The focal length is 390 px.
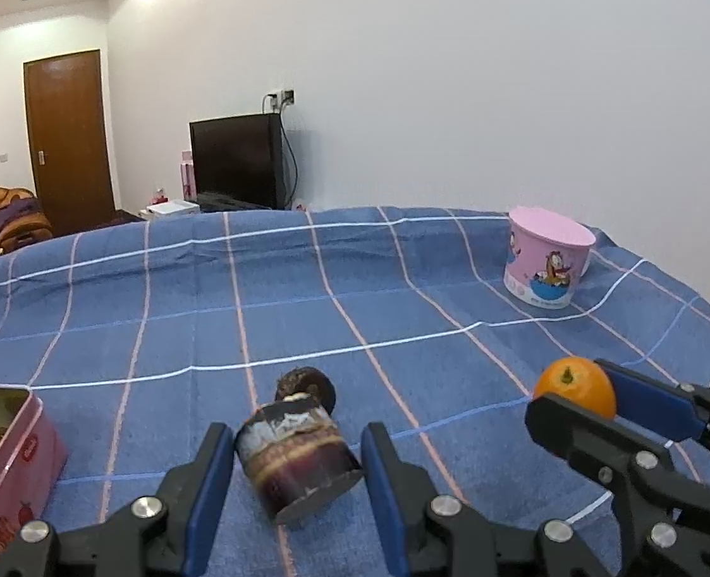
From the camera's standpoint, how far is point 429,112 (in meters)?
1.165

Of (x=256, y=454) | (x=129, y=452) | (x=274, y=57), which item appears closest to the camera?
(x=256, y=454)

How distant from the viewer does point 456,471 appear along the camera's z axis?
0.608 ft

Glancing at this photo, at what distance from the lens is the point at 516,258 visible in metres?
0.393

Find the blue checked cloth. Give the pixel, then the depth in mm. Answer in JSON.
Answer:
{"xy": [282, 296], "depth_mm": 366}

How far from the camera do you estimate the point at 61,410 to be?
196 millimetres

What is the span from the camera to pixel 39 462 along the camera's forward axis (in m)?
0.136

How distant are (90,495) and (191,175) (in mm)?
2344

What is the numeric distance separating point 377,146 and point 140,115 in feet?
8.500

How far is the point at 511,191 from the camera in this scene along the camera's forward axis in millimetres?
1058

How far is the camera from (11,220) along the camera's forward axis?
225.8 centimetres

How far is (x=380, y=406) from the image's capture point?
234 millimetres

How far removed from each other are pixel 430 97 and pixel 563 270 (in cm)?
98.6

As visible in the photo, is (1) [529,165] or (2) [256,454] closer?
(2) [256,454]

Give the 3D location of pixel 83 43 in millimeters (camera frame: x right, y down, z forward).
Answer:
(-2747, -2842, 2801)

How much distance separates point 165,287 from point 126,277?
0.153 ft

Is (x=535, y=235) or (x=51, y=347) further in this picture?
(x=535, y=235)

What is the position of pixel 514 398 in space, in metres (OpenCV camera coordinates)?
(0.111, 0.071, 0.240)
